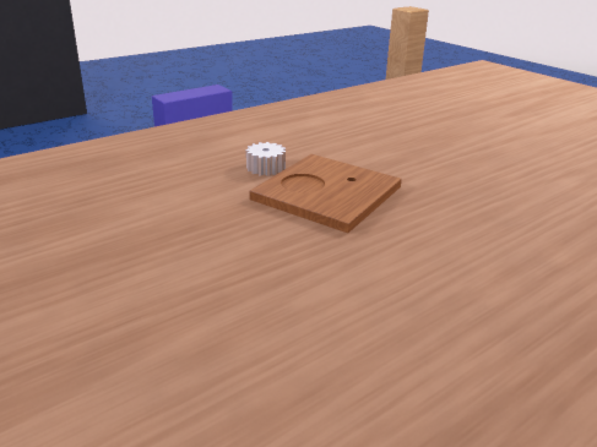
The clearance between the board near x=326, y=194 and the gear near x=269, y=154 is 1.0 centimeters.
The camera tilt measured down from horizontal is 30°.
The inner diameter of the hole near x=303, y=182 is 4.4 centimeters.
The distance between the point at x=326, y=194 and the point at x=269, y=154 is 8.9 centimeters.
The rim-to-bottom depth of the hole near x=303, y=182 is 0.3 centimeters.
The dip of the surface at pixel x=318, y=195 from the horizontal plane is 6°.
